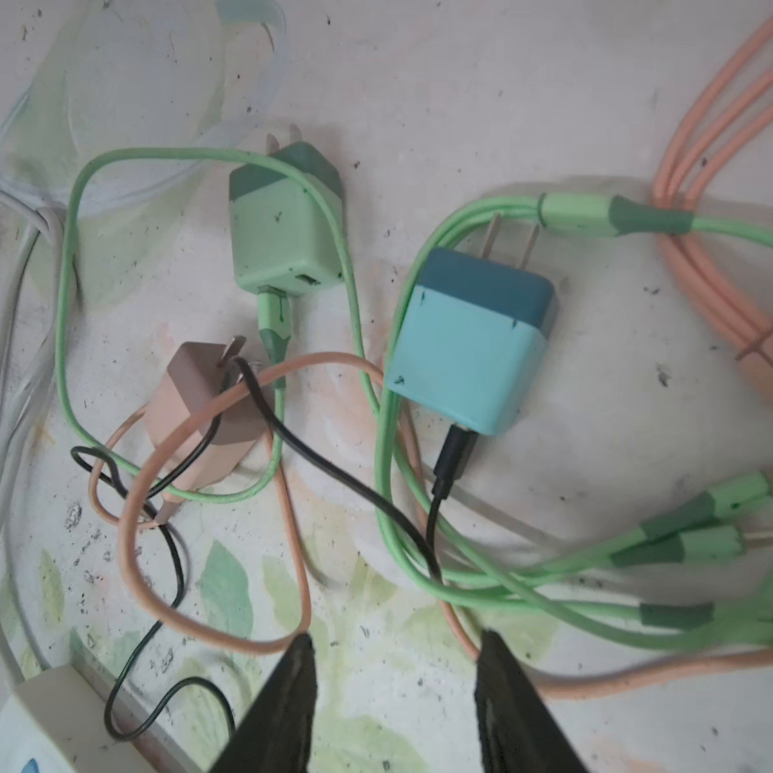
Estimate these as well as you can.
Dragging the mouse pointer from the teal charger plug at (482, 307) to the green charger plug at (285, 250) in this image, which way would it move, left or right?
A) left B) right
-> A
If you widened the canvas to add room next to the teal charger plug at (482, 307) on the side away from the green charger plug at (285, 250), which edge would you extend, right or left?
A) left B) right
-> B
